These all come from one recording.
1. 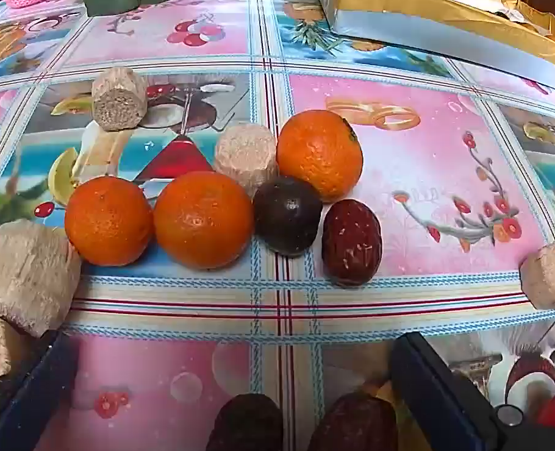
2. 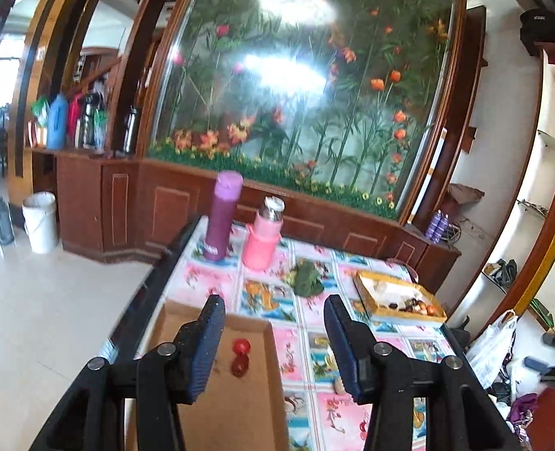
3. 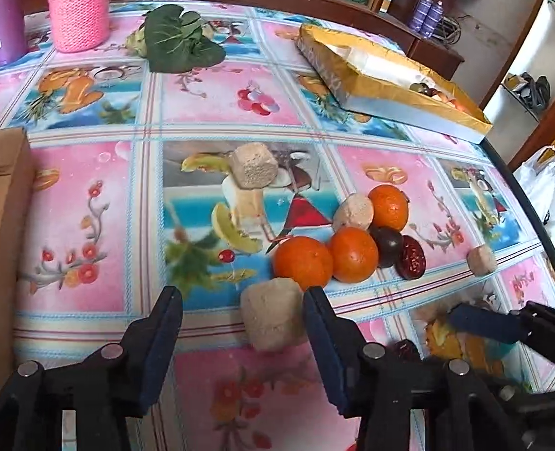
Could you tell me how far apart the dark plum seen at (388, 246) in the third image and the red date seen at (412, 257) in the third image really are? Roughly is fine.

~23 millimetres

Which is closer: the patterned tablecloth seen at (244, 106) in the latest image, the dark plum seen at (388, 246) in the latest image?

the dark plum

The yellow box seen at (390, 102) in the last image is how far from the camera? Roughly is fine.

~296 millimetres

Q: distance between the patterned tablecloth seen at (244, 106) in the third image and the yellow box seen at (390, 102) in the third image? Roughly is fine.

~165 millimetres

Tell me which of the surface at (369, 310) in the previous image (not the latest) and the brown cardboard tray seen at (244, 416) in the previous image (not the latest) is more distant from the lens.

the surface at (369, 310) in the previous image (not the latest)

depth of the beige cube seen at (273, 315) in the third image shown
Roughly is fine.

~126 millimetres

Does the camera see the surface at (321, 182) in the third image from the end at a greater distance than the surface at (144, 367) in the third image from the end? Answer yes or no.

yes

